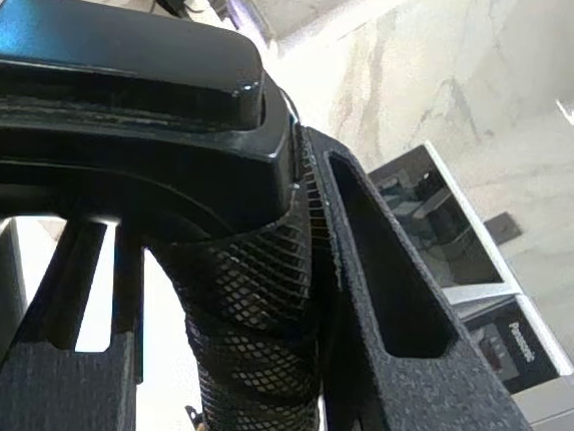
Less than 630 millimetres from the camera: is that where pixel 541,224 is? no
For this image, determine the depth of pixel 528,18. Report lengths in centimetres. The camera is separated from pixel 528,18 by 143.1 centimetres.
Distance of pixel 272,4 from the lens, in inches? The z-distance from the camera to pixel 272,4 is 74.7 inches.
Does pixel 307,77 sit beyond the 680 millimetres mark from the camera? yes
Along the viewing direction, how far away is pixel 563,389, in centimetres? Pixel 563,389 has a depth from the camera of 45.9 centimetres.
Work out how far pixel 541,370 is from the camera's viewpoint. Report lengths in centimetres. The range from the camera to pixel 541,370 is 47.3 centimetres.
